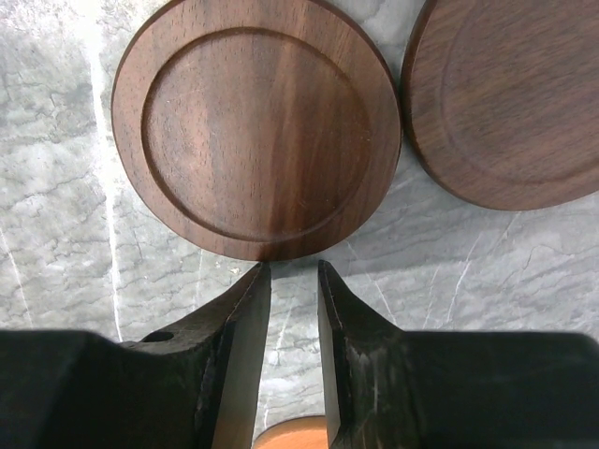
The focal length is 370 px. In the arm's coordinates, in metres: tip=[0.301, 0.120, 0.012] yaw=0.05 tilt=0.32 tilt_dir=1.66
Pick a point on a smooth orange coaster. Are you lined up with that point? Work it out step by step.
Smooth orange coaster: pixel (302, 432)
Where the gripper would land: (293, 267)
Offset right in the image ≈ 0.003 m
Offset up in the image ≈ -0.117 m
Image right, in the arm's axes = (cos(yaw), sin(yaw)) = (cos(0.05), sin(0.05)) = (0.999, 0.050)
Image up, in the arm's axes = (-sin(yaw), cos(yaw)) = (-0.050, 0.999)
Move = offset right * image right + offset up * image up = 0.003 * (0.999, 0.050) + (-0.117) * (-0.050, 0.999) = (0.009, -0.117) m
New position = tip + move = (0.301, 0.120) + (0.009, -0.117) = (0.310, 0.003) m
Distance to move = sqrt(0.009^2 + (-0.117)^2) = 0.117 m
Lined up (within 0.02 m)? 0.117 >= 0.02, so no
